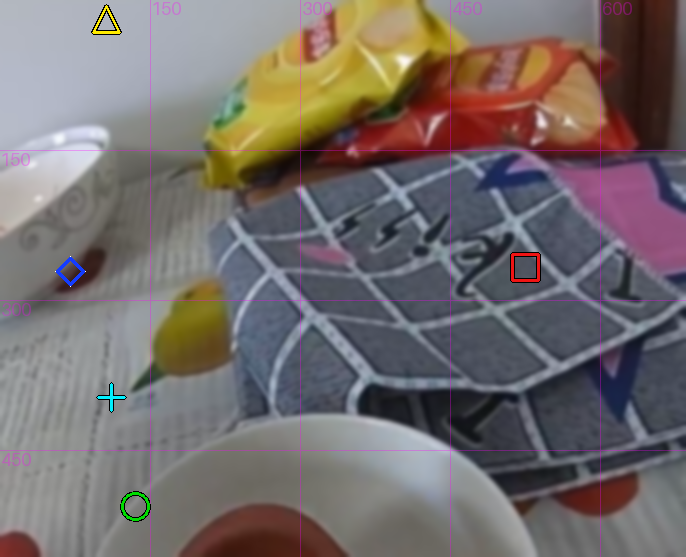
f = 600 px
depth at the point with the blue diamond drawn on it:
14.8 inches
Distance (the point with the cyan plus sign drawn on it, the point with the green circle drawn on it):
5.4 inches
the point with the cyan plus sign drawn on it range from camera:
11.2 inches
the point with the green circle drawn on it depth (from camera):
6.2 inches
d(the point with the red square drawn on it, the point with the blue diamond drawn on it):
11.2 inches
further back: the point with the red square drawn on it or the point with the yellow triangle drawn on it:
The point with the yellow triangle drawn on it
